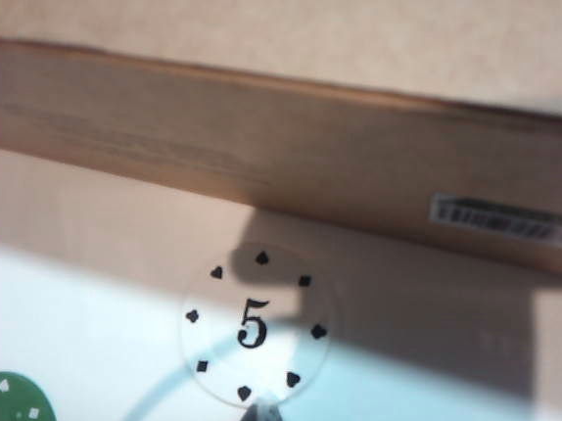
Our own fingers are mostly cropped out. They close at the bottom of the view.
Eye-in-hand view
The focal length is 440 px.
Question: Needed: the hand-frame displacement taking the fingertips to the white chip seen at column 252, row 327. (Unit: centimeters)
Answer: 0.5 cm to the left, 0.5 cm up and 1.9 cm forward, gripper frame.

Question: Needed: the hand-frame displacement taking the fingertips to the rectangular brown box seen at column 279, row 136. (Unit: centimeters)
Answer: 0.5 cm to the right, 6.1 cm up and 0.4 cm back, gripper frame.

